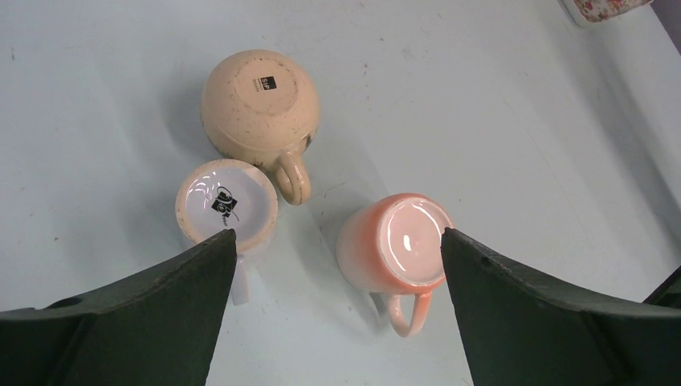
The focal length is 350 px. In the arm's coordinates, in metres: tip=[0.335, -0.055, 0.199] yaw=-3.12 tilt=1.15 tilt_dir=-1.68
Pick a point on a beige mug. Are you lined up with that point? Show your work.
Beige mug: pixel (258, 96)
Spot straight below the gripper: (284, 265)
Error right in the picture ≈ -0.035 m
Error up in the picture ≈ 0.120 m
Picture right, in the arm's axes = (cos(yaw), sin(yaw)) = (cos(-3.12), sin(-3.12)) = (-1.000, -0.022)
Picture up, in the arm's axes = (-sin(yaw), cos(yaw)) = (0.022, -1.000)
Move = error right · picture right + error up · picture up = -0.035 · (-1.000, -0.022) + 0.120 · (0.022, -1.000) = (0.038, -0.119) m
New position = tip + move = (0.335, -0.055) + (0.038, -0.119) = (0.373, -0.174) m
Length of the move = √(0.038² + (-0.119)²) = 0.125 m
Lined up (within 0.02 m)? 0.125 ≥ 0.02, so no
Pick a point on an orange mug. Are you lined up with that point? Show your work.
Orange mug: pixel (389, 256)
Spot straight below the gripper: (284, 265)
Error right in the picture ≈ 0.069 m
Error up in the picture ≈ 0.002 m
Picture right, in the arm's axes = (cos(yaw), sin(yaw)) = (cos(-3.12), sin(-3.12)) = (-1.000, -0.022)
Picture up, in the arm's axes = (-sin(yaw), cos(yaw)) = (0.022, -1.000)
Move = error right · picture right + error up · picture up = 0.069 · (-1.000, -0.022) + 0.002 · (0.022, -1.000) = (-0.069, -0.004) m
New position = tip + move = (0.335, -0.055) + (-0.069, -0.004) = (0.266, -0.059) m
Length of the move = √((-0.069)² + (-0.004)²) = 0.069 m
Lined up (within 0.02 m)? 0.069 ≥ 0.02, so no
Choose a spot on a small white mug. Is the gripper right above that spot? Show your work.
Small white mug: pixel (226, 200)
Spot straight below the gripper: (284, 265)
Error right in the picture ≈ -0.053 m
Error up in the picture ≈ 0.038 m
Picture right, in the arm's axes = (cos(yaw), sin(yaw)) = (cos(-3.12), sin(-3.12)) = (-1.000, -0.022)
Picture up, in the arm's axes = (-sin(yaw), cos(yaw)) = (0.022, -1.000)
Move = error right · picture right + error up · picture up = -0.053 · (-1.000, -0.022) + 0.038 · (0.022, -1.000) = (0.054, -0.037) m
New position = tip + move = (0.335, -0.055) + (0.054, -0.037) = (0.389, -0.092) m
Length of the move = √(0.054² + (-0.037)²) = 0.065 m
Lined up (within 0.02 m)? 0.065 ≥ 0.02, so no
